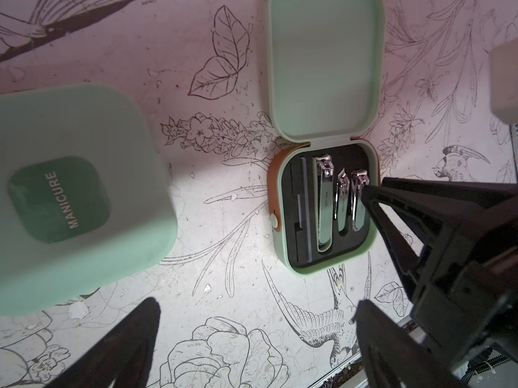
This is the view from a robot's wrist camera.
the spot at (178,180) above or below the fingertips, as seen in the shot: above
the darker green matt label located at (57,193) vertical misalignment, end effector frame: 3cm up
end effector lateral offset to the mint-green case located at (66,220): 11cm left
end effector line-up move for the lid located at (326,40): 6cm right, 11cm up
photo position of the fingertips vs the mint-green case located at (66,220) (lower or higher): lower
